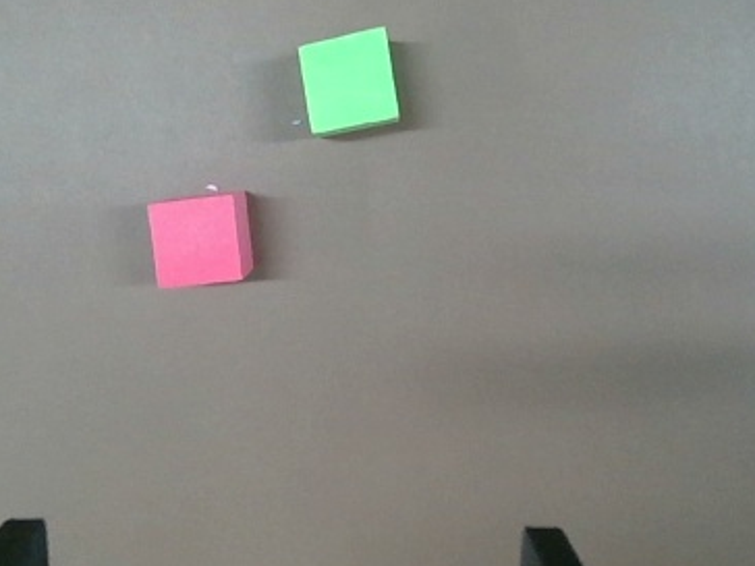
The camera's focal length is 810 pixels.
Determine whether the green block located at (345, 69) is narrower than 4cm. no
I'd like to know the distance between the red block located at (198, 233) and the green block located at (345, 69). 14.9cm
